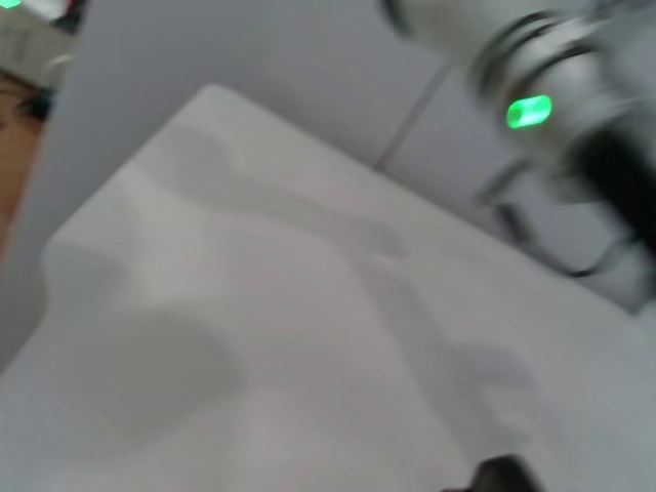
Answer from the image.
the surface at x=125, y=349 distance to camera (cm) ... 31.3
the surface at x=417, y=51 z-depth (cm) ... 65.1
camera range gap the surface at x=178, y=281 over the surface at x=216, y=464 (cm) ... 8.5
